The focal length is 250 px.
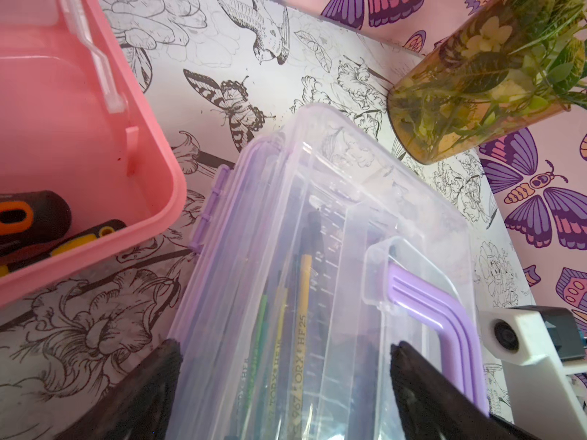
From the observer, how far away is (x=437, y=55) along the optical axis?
13.92 inches

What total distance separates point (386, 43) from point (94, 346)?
0.57 metres

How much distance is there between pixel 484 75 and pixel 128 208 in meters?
0.40

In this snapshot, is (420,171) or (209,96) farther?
(420,171)

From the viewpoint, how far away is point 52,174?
0.495 ft

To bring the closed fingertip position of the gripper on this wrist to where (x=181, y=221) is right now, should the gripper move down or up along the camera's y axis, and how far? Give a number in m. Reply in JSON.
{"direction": "up", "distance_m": 0.048}

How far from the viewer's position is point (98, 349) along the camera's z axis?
0.14 m

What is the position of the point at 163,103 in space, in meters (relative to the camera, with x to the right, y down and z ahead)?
(-0.108, -0.091, 0.200)

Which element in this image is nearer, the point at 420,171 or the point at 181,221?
the point at 181,221

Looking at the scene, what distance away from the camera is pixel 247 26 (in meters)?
0.27

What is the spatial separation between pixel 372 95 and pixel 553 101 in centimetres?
20.7

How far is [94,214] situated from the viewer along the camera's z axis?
158 mm

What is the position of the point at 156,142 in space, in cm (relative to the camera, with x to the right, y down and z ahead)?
(-7.2, -3.8, 12.6)

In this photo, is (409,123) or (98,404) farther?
(409,123)

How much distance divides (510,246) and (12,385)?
733mm

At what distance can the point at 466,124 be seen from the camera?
13.75 inches

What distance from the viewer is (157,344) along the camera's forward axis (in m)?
0.16

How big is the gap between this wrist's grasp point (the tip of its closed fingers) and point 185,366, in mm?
44

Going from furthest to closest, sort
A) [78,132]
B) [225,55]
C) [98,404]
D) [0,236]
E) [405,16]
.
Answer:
[405,16] > [225,55] > [78,132] > [0,236] > [98,404]

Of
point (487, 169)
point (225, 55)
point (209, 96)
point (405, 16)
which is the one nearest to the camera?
point (209, 96)

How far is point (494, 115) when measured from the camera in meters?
0.32

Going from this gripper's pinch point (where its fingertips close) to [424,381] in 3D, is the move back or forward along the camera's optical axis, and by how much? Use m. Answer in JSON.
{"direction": "back", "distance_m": 0.022}

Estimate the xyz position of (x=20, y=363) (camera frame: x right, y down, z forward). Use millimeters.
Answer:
(-145, 71, 127)

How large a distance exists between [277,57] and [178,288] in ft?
0.85

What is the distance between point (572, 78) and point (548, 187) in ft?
1.18

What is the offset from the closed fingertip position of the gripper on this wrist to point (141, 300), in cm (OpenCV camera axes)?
(-9.9, 0.1, 6.6)

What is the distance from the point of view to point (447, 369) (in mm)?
156
